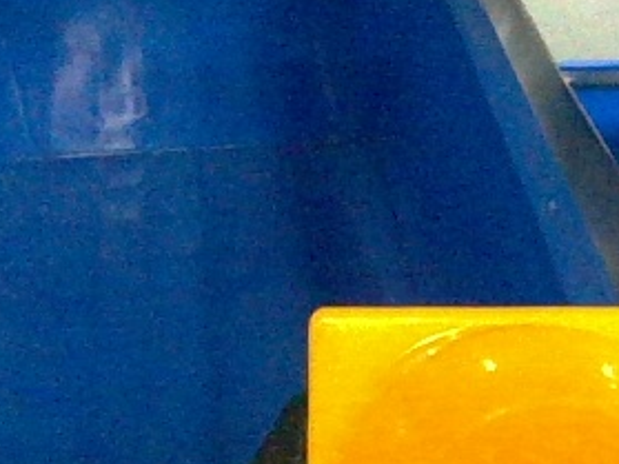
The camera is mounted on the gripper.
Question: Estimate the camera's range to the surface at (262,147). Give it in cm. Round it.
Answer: 60cm

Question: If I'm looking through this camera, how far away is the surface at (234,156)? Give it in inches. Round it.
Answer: 23in

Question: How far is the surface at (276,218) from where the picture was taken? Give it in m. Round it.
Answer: 0.56m

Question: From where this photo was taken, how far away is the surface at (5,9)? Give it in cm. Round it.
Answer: 52cm

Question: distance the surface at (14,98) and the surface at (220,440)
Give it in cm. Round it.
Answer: 25cm

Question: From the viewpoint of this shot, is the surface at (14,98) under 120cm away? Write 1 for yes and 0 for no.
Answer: 1

